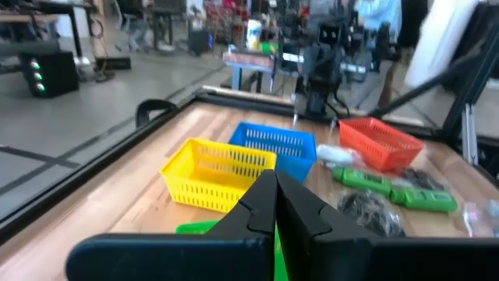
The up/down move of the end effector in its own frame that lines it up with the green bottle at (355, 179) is 6 inches down.
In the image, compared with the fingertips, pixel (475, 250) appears lower.
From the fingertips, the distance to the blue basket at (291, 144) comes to 17 inches.
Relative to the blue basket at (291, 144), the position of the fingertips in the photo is lower.
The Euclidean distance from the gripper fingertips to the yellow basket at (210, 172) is 14 inches.
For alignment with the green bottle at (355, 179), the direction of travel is right.
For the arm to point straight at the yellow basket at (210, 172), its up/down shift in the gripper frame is 6 inches down.
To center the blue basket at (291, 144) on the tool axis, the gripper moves 3 inches right and 5 inches down.
